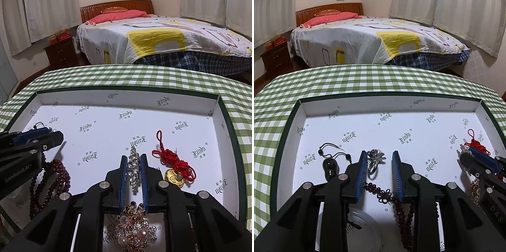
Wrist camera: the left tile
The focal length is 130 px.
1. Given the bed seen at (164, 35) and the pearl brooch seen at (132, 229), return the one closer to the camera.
In this photo, of the bed seen at (164, 35) and the pearl brooch seen at (132, 229), the one closer to the camera is the pearl brooch.
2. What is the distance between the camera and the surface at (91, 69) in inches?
The surface at (91, 69) has a depth from the camera of 14.3 inches.
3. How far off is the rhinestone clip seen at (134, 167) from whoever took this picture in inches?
The camera sees the rhinestone clip seen at (134, 167) at a depth of 4.8 inches.
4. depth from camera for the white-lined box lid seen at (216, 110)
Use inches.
Along the camera's viewing axis, the white-lined box lid seen at (216, 110) is 5.6 inches out.
